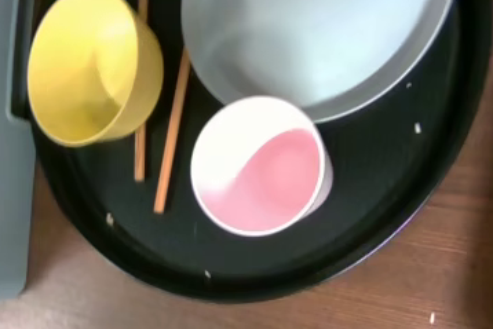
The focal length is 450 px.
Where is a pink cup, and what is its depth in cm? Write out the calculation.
Location: (259, 158)
Endpoints: (227, 106), (287, 226)
Apparent span = √((287 - 227)² + (226 - 106)²) = 134 px
Real span ≈ 7.5 cm
Distance = focal length × real span / apparent span = 450 × 7.5 / 134 = 25.2 cm
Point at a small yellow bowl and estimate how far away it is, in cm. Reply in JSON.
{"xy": [94, 58], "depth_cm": 39.1}
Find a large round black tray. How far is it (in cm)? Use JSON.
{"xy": [207, 264], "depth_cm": 35.0}
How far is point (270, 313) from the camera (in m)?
0.333
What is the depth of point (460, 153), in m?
0.284
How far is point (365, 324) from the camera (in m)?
0.306
